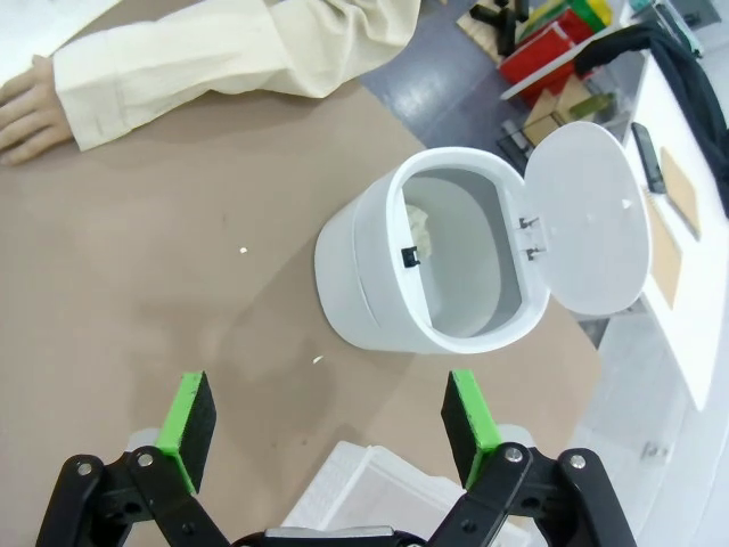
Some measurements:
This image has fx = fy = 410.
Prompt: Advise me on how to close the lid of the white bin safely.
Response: Steady the bin's body and swing the lid gently over on its hinges until it meets the rim, keeping fingers clear of the opening.

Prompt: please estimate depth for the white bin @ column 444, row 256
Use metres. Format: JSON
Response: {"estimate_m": 0.368}

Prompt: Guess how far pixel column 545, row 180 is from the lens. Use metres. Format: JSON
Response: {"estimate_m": 0.254}

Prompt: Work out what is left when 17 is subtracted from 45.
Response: 28 is left.

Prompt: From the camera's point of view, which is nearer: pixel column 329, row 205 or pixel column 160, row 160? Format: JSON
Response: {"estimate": "pixel column 160, row 160"}

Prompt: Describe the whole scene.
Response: A white bin with its hinged lid open sits on a brown surface, with a few tiny white scraps and a stack of white, paper-like sheets nearby. A person's arm in a cream sleeve reaches in at the upper left, and a black gripper with green-edged fingers is at the bottom. Assorted items and a white table can be seen in the background on the right.

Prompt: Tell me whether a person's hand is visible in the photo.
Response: Yes, a hand is visible at the left edge, below a cream-coloured sleeve.

